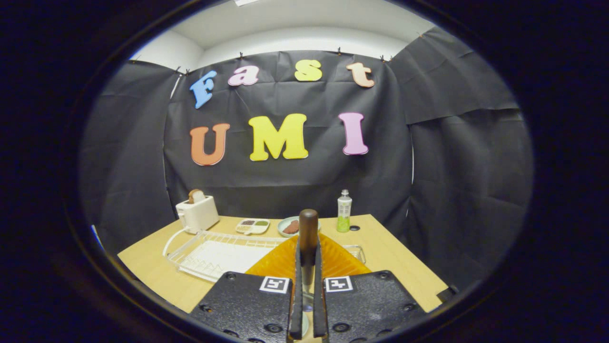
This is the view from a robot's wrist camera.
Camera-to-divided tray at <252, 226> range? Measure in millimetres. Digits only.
686
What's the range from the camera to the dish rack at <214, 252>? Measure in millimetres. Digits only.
412
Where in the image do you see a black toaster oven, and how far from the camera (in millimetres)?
not visible
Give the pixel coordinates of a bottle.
<344, 211>
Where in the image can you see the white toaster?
<197, 213>
